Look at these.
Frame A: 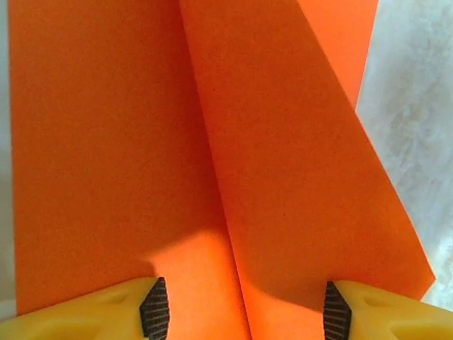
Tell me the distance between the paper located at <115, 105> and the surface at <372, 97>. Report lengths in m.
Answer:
~0.097 metres
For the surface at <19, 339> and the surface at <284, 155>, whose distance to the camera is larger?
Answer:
I'd go with the surface at <284, 155>.
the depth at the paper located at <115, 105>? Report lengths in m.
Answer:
It's roughly 0.074 metres from the lens.
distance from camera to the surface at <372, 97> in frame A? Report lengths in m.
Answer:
Its depth is about 0.139 metres.
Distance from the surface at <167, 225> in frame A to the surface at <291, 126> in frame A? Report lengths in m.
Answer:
About 0.035 metres apart.
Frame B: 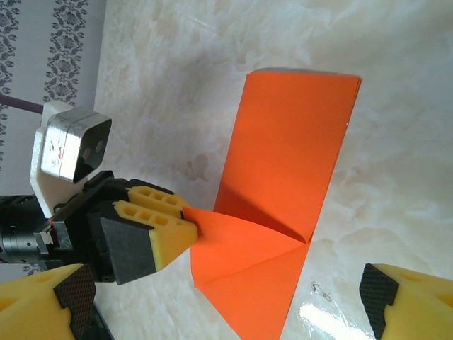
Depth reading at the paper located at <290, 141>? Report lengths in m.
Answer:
Somewhere near 0.190 metres.
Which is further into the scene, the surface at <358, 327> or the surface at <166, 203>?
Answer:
I'd go with the surface at <166, 203>.
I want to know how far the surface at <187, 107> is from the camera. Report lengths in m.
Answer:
The camera is 0.310 metres from the surface at <187, 107>.
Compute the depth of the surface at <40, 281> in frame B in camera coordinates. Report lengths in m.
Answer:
Roughly 0.078 metres from the viewpoint.
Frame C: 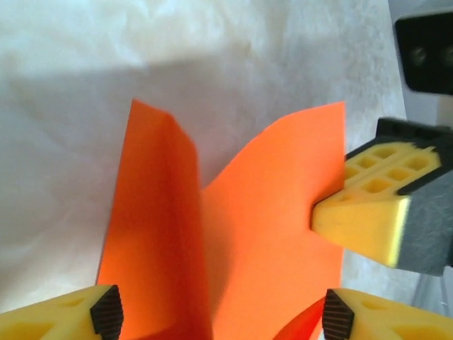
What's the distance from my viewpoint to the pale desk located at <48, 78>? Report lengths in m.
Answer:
About 0.113 metres.
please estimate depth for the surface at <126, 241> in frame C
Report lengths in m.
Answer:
Around 0.129 metres.
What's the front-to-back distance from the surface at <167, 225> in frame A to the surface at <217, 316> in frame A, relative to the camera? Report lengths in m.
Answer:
The gap is 0.021 metres.
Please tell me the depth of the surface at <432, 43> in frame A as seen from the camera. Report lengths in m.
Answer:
0.160 metres or so.
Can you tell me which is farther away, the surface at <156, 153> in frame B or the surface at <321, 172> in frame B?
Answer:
It would be the surface at <156, 153> in frame B.
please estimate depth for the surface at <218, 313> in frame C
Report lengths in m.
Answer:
The surface at <218, 313> in frame C sits about 0.157 metres away.
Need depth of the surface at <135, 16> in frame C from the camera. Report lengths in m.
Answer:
0.143 metres from the camera.
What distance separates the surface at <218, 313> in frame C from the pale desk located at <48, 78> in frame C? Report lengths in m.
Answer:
I'd say 0.123 metres.
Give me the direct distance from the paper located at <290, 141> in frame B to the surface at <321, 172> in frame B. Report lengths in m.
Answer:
0.032 metres or so.
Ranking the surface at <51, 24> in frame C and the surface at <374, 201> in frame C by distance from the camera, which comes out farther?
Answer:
Looks like the surface at <374, 201> in frame C.
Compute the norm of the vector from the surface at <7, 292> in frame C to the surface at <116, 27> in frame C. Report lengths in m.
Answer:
About 0.104 metres apart.
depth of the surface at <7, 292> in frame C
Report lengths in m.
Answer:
The camera is 0.097 metres from the surface at <7, 292> in frame C.
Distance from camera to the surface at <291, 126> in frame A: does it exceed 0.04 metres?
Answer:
Yes.
